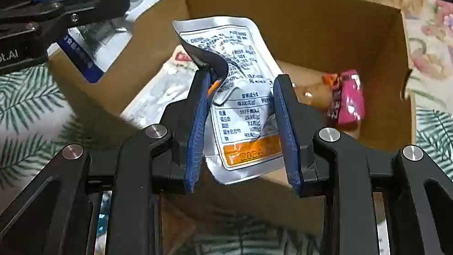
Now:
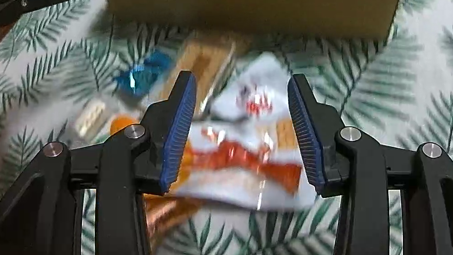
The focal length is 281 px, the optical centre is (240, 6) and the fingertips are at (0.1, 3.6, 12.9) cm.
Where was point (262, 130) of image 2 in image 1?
out of view
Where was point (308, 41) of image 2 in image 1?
[270, 230]
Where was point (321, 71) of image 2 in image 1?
out of view
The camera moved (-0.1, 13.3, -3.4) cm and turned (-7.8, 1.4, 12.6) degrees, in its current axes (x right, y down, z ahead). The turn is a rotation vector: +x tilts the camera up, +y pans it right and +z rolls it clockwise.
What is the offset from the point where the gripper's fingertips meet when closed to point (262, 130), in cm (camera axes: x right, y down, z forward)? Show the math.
Same point in image 1: out of view, so can't triangulate
Estimated depth: about 18.0 cm
Right of the camera: about 1.5 cm
Down from the camera: about 8.6 cm
Offset = (right, down, depth) - fingertips = (1.5, 8.6, 18.0) - (0.1, 3.6, 12.9) = (1.4, 5.0, 5.1) cm
Between the fingers? no
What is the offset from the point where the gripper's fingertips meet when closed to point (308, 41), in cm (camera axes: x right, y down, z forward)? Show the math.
Same point in image 1: (270, 230)
Lens distortion: too large to triangulate
Estimated depth: about 25.9 cm
Right of the camera: about 6.4 cm
Down from the camera: about 3.3 cm
Offset = (right, down, depth) - fingertips = (6.4, 3.3, 25.9) - (0.1, 3.6, 12.9) = (6.3, -0.3, 13.0) cm
Between the fingers? no
